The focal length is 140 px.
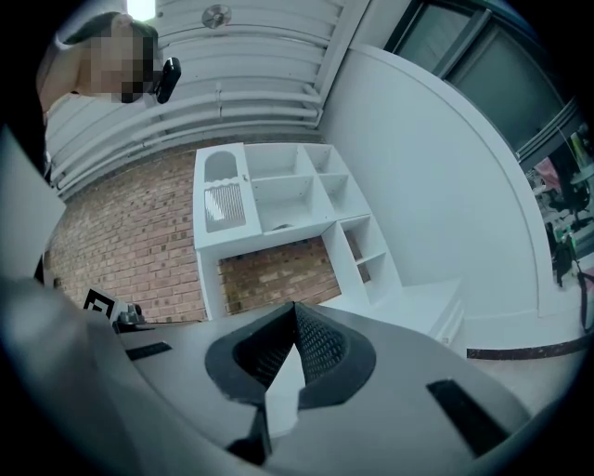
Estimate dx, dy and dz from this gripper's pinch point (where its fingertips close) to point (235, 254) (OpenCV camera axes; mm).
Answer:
(-345, 54, 654)

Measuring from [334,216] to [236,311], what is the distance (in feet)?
2.638

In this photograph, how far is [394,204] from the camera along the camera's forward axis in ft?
2.981

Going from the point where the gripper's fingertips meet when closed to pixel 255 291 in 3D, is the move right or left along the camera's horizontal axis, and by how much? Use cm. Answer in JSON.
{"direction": "left", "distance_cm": 24.6}

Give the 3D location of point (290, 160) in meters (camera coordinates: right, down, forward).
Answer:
(-0.047, -0.593, 1.028)

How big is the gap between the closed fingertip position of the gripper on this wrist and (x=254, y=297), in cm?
80.2

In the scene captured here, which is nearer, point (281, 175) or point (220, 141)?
point (281, 175)

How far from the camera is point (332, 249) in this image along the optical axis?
85.2 cm

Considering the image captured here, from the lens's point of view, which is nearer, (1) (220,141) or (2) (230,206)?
(2) (230,206)

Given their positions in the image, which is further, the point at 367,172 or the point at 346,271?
the point at 367,172

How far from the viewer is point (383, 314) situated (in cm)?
51.0

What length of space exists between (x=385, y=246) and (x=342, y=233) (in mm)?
307

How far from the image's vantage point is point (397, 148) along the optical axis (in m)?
0.768

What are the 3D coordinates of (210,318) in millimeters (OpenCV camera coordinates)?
(-342, 327, 455)

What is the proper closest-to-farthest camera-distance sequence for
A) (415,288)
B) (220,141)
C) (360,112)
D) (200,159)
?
(415,288) < (200,159) < (360,112) < (220,141)

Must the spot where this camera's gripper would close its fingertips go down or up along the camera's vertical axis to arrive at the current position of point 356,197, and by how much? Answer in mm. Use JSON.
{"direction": "up", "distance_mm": 313}

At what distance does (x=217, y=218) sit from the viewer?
23.75 inches

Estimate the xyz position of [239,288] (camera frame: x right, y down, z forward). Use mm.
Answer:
(-347, 324, 792)

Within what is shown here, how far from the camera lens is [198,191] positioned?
1.987 ft

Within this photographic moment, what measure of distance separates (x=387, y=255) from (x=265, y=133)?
1.652 m

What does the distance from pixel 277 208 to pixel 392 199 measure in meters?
0.855

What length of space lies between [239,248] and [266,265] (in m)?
0.244

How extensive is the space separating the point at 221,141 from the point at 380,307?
72.80 inches

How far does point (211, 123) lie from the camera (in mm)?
1014

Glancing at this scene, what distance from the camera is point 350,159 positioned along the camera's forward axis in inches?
47.37

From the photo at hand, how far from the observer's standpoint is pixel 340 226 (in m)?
0.746

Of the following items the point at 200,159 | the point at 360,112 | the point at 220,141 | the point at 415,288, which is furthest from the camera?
the point at 220,141
